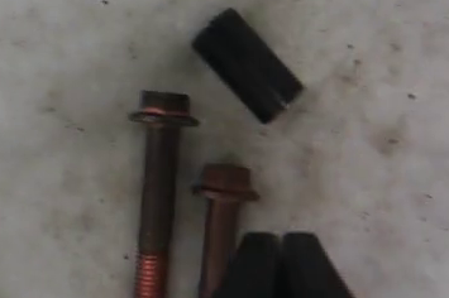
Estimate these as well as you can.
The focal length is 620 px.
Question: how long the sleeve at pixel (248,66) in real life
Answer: About 35mm

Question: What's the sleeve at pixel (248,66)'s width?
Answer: About 17mm

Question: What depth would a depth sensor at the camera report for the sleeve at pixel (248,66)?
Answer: About 186mm

